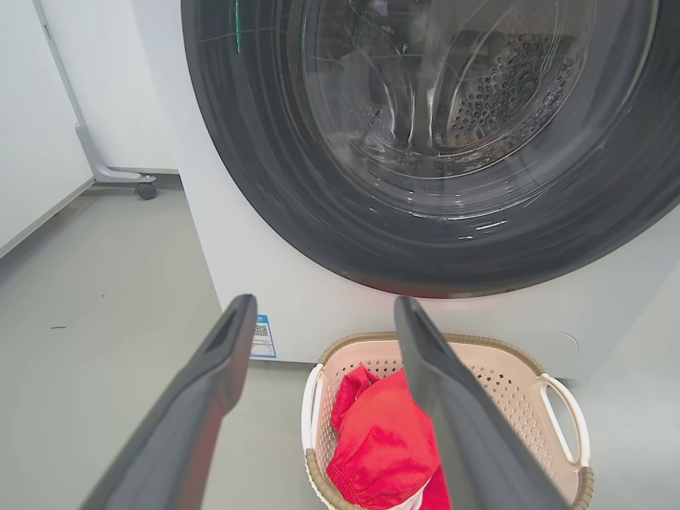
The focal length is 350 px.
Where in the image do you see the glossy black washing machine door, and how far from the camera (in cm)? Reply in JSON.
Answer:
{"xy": [275, 178], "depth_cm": 36.1}

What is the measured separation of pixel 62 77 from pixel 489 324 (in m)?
1.170

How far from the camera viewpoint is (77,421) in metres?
0.449

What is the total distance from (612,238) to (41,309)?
0.849 m

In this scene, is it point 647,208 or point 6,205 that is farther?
point 6,205

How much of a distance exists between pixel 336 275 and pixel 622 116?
329 mm

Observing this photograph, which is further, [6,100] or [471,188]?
[6,100]

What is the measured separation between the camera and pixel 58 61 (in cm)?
87.0

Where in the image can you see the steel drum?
(494,98)

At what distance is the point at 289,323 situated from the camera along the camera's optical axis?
0.507 meters

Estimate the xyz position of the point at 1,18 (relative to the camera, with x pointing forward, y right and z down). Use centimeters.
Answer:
(70.2, -72.5, -51.0)

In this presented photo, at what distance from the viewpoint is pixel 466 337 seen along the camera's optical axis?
460 mm

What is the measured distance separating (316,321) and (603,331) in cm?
38.4

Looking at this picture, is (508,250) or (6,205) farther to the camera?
(6,205)

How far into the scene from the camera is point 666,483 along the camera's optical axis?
0.465 metres

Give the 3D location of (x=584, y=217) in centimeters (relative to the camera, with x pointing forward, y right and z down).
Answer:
(35.4, 24.8, -3.8)

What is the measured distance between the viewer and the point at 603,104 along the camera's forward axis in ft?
1.084

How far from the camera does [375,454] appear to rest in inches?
14.21

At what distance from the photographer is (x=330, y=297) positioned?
464mm
